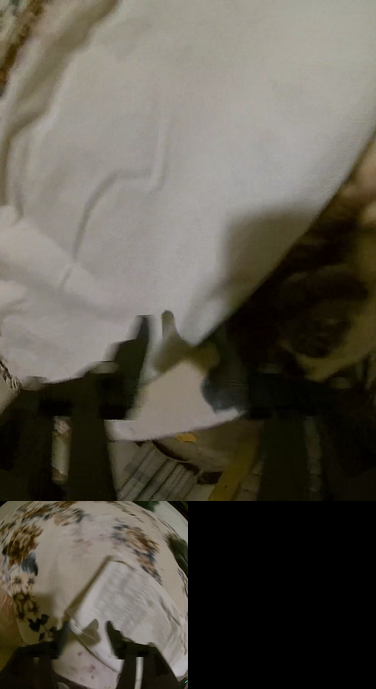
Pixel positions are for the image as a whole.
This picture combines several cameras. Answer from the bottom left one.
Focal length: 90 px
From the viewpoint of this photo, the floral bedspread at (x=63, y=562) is 0.158 m away.
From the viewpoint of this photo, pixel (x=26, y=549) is 0.146 m away.
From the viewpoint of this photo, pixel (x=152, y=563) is 0.199 m away.
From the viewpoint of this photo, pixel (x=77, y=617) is 0.145 m away.
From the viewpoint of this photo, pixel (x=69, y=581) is 0.155 m away.
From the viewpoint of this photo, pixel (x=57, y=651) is 0.059 m away.
